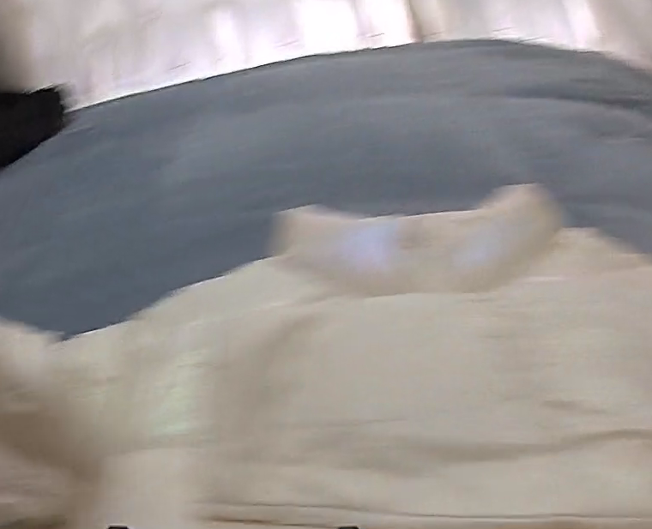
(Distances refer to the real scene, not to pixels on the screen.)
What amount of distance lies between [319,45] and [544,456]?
1.201 m

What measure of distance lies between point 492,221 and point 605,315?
0.429 feet

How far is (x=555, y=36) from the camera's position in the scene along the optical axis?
1185 mm

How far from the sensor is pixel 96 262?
0.541 m

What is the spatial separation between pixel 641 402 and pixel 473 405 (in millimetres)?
98

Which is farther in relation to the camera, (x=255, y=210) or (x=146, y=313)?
(x=255, y=210)

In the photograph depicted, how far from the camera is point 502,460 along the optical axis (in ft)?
0.795

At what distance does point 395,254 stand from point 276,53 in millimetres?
1022

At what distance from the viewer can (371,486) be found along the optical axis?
0.249m

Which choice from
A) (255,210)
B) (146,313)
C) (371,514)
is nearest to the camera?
(371,514)

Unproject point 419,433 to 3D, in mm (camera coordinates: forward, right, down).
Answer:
(254, 48, 82)

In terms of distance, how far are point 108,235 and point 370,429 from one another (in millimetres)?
444

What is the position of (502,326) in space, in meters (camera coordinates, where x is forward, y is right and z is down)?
(0.287, 0.099, 0.030)

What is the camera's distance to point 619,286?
0.991 ft

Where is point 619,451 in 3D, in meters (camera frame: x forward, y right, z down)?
(0.236, 0.158, 0.084)

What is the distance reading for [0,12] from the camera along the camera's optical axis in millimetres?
1081

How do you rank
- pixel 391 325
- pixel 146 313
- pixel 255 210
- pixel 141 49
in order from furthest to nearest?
pixel 141 49
pixel 255 210
pixel 146 313
pixel 391 325

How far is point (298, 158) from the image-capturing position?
673 millimetres

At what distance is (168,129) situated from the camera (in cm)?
88.6

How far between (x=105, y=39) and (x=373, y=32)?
64.6 cm

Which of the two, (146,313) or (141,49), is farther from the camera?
(141,49)

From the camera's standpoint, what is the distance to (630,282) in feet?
0.995

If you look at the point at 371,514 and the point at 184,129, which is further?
the point at 184,129
